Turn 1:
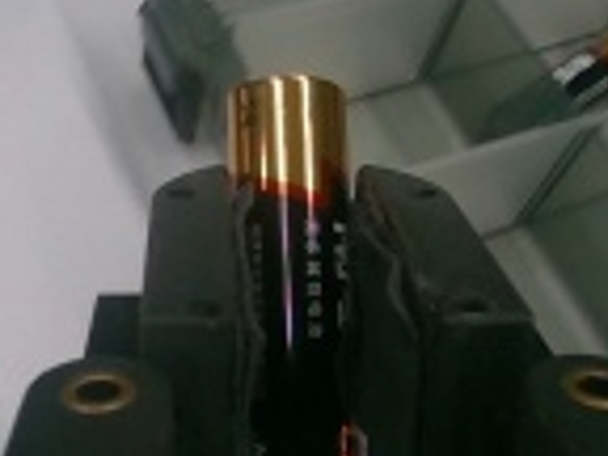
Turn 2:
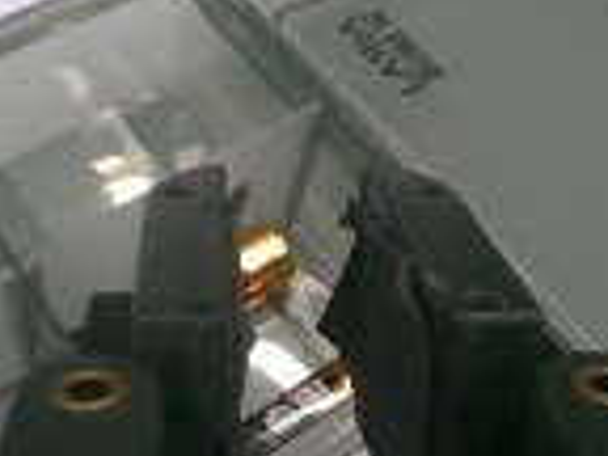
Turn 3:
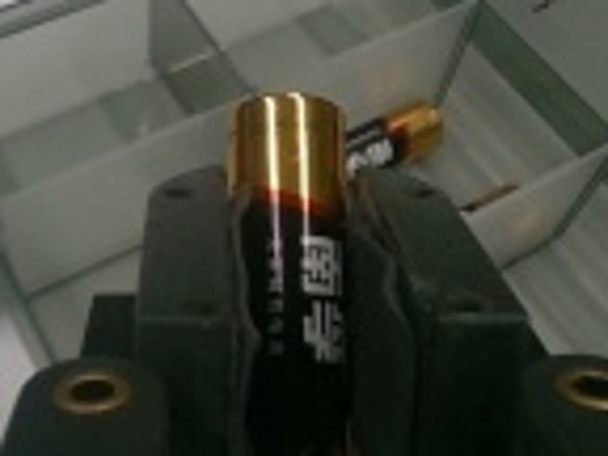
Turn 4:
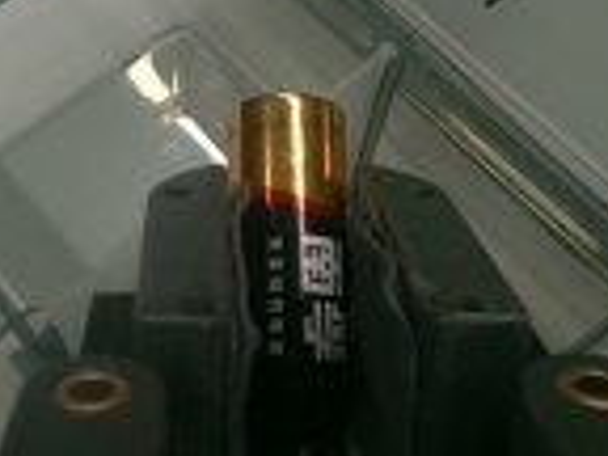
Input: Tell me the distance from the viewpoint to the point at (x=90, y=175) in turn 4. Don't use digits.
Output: sixteen centimetres
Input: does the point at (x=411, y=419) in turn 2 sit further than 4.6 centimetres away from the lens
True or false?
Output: true
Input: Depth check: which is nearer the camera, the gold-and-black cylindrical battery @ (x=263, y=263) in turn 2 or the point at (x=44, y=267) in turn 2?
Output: the point at (x=44, y=267) in turn 2
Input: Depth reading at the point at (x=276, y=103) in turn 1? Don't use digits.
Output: nine centimetres
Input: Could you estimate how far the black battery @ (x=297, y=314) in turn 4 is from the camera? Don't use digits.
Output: nine centimetres
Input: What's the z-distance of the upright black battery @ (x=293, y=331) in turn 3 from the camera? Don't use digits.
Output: nine centimetres
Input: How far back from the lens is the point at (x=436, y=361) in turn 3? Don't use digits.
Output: seven centimetres
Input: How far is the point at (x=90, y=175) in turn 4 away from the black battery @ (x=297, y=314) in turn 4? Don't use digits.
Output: eight centimetres
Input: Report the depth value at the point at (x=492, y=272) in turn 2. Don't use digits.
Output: eight centimetres
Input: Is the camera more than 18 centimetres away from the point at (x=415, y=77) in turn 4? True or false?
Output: false
